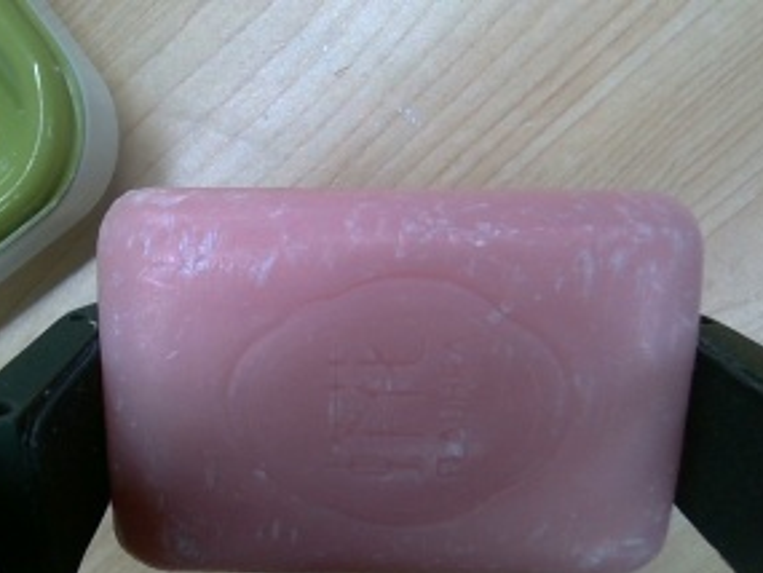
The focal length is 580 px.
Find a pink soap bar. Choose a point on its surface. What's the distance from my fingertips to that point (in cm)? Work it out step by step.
Where the fingertips would meet: at (368, 360), depth ~ 11.4 cm
Pink soap bar: at (400, 357), depth ~ 6.8 cm
Forward = object depth - fingertip depth = 6.8 - 11.4 = -4.6 cm
Right of the fingertips ~ 0.0 cm
Down from the fingertips ~ -0.3 cm
Straight-line distance = sqrt(forward**2 + right**2 + down**2) = sqrt((-4.6)**2 + 0.0**2 + (-0.3)**2) = 4.6 cm
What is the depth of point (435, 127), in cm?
13.5
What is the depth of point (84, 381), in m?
0.072
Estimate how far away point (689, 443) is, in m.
0.072
